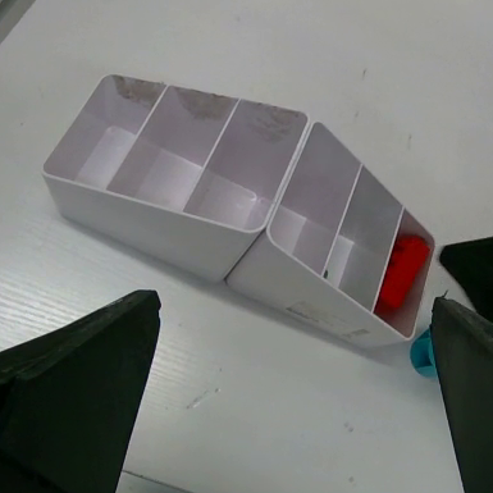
- Would the white plastic divided tray @ (172, 169) make it through a 0.2 meters-wide passage?
- yes
- Tell me how far into the scene the white plastic divided tray @ (172, 169) sits, measured from the camera. Tell me briefly.
- Roughly 0.422 meters.
